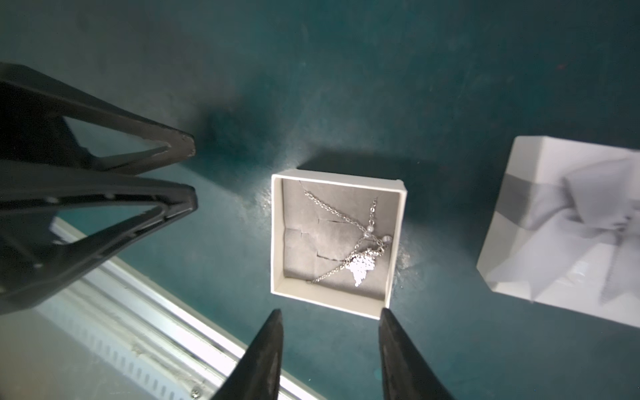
Which side would I find the lid near (x=553, y=242) on relative to my fingers, left or right? Answer in JSON.
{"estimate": "right"}

Give the horizontal offset in the image from the fingertips to the open box near (x=332, y=300). (Unit: mm) Answer in JSON. Use signs: + is right.
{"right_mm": 3}

Do the fingers need to come up or go down in the wrist cam's view to aim at the lid near (x=553, y=242)? Answer in JSON.
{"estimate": "up"}

If we only count the gripper's forward direction, how far is the lid near (x=553, y=242) from the fingertips, in mm? Answer in JSON.
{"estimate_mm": 21}

